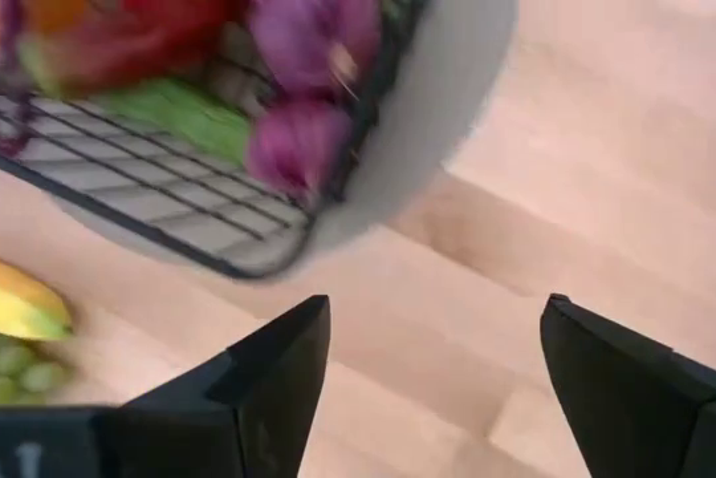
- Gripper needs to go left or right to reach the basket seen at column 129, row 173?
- left
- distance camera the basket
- roughly 28.7 cm
